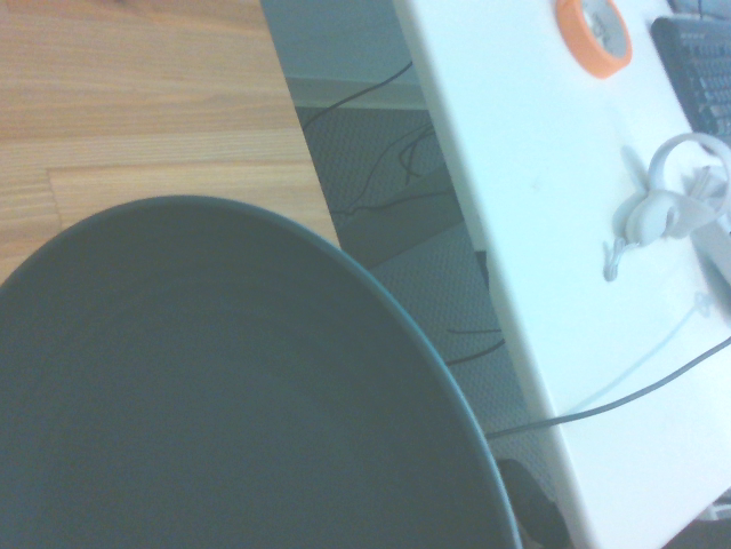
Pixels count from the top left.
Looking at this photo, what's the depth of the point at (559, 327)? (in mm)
593 mm
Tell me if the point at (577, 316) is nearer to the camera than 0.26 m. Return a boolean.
false
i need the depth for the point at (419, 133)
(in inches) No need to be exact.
72 in
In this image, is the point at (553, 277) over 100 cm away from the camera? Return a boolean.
false
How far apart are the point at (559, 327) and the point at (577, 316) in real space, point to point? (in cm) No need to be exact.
3 cm
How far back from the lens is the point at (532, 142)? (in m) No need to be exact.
0.66 m
